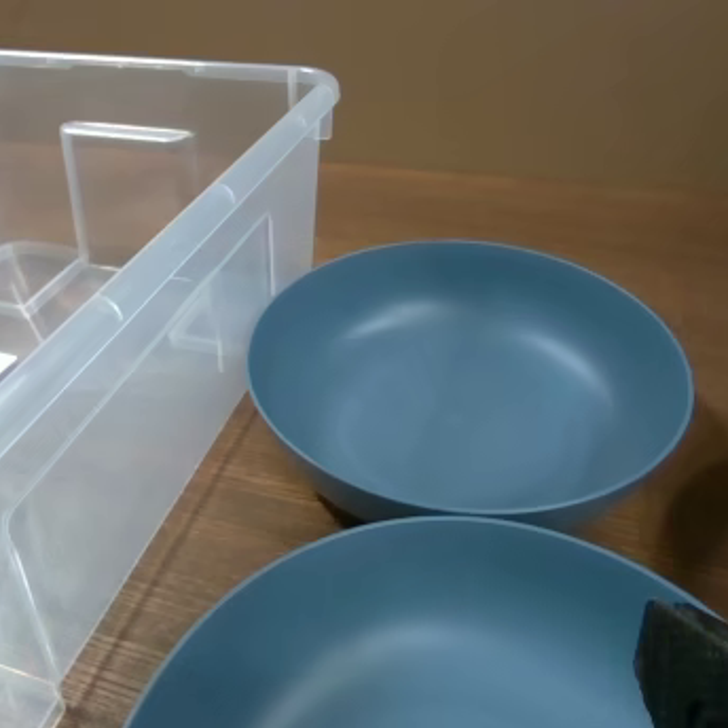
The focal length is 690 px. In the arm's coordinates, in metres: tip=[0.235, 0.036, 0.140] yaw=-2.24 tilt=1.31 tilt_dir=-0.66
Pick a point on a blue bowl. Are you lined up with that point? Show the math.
Blue bowl: at (472, 379)
Going straight down, the gripper lands: below the picture
Offset right in the picture ≈ 0.074 m
Offset up in the picture ≈ 0.241 m
Picture right, in the arm's axes = (cos(yaw), sin(yaw)) = (cos(-2.24), sin(-2.24)) = (-0.620, -0.784)
Picture up, in the arm's axes = (-sin(yaw), cos(yaw)) = (0.784, -0.620)
Move = offset right × picture right + offset up × picture up = 0.074 × (-0.620, -0.784) + 0.241 × (0.784, -0.620) = (0.143, -0.207) m
New position = tip + move = (0.235, 0.036) + (0.143, -0.207) = (0.378, -0.171) m
Length of the move = √(0.143² + (-0.207)²) = 0.252 m
Lined up (within 0.02 m)? 0.252 ≥ 0.02, so no
